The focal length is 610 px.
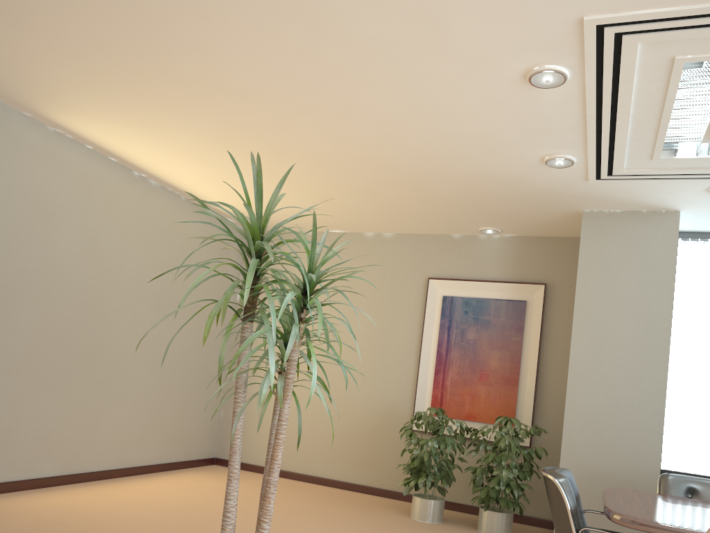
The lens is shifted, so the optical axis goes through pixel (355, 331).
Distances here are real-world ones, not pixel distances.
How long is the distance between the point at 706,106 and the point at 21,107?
15.8 ft

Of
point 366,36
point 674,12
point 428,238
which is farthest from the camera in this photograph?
point 428,238

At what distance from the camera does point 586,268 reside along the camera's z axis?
18.1 feet

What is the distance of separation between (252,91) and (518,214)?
2995mm

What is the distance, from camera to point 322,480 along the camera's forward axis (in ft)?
23.5

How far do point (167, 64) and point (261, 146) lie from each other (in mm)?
1269

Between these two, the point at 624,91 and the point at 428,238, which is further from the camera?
the point at 428,238

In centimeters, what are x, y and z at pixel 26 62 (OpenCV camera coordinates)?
(-214, -176, 399)

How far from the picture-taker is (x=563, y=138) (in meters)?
4.15

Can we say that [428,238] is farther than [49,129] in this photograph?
Yes

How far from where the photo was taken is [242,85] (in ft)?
12.9

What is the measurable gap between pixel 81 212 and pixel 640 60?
458 cm

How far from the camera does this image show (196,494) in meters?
5.83

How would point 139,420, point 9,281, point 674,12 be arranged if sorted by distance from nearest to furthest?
1. point 674,12
2. point 9,281
3. point 139,420

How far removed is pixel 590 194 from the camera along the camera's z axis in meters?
5.16

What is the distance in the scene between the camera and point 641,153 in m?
4.23

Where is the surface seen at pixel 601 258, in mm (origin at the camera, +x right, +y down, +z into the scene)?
(2208, -654, 5477)

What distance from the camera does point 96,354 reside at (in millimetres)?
5790

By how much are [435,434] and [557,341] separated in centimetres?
170

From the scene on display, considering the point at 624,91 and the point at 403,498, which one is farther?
the point at 403,498

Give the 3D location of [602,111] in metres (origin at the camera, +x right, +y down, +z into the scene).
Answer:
(1.49, -1.33, 3.68)

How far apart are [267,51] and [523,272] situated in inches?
159

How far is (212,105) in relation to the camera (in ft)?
14.1
